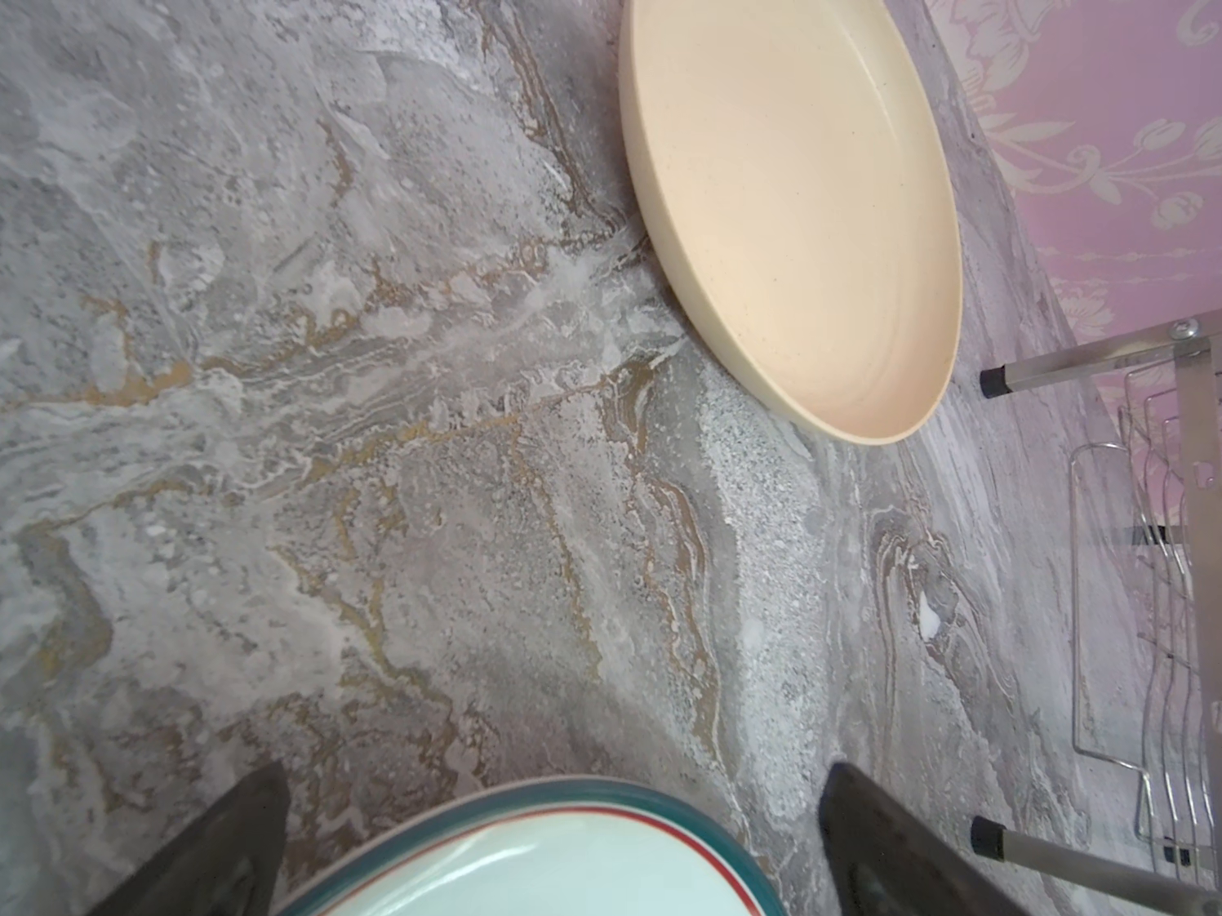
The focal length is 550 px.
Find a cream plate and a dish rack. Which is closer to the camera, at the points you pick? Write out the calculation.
Cream plate: at (568, 879), depth ~ 12.6 cm
Dish rack: at (1199, 451), depth ~ 24.9 cm
Depths: 12.6 < 24.9
Closer: cream plate
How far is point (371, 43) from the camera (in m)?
0.14
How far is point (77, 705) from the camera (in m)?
0.10
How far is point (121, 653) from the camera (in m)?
0.10
